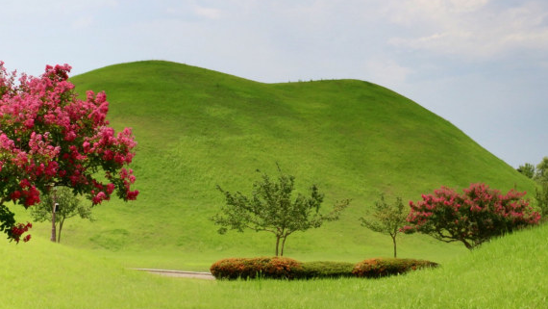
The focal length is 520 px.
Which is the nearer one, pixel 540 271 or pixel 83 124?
pixel 83 124

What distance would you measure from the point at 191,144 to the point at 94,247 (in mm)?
25898

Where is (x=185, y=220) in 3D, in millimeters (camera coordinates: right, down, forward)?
(-9860, 7400, 57636)

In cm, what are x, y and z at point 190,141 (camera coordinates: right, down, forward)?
(-1174, -184, 7416)

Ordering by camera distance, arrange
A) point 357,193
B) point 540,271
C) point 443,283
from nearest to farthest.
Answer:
1. point 540,271
2. point 443,283
3. point 357,193

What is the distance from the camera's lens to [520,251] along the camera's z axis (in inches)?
732

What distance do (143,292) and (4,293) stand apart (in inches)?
203

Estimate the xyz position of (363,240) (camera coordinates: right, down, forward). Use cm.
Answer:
(1017, 969, 5814)

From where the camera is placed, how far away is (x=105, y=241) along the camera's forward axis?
170 feet

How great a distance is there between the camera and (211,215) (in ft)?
193

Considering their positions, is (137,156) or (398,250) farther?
(137,156)

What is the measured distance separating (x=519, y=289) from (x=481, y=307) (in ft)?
4.44

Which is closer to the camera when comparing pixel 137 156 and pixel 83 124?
pixel 83 124

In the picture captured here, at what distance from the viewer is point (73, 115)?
1130 cm

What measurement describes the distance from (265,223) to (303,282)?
9.88m

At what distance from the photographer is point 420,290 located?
1832cm

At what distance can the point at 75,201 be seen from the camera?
158 ft

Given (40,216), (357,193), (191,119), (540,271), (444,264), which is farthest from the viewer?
(191,119)

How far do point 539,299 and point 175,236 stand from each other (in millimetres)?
45338

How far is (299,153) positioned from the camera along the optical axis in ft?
249

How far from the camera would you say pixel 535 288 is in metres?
13.8

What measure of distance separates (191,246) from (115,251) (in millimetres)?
7356

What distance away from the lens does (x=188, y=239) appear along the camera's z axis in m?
54.2
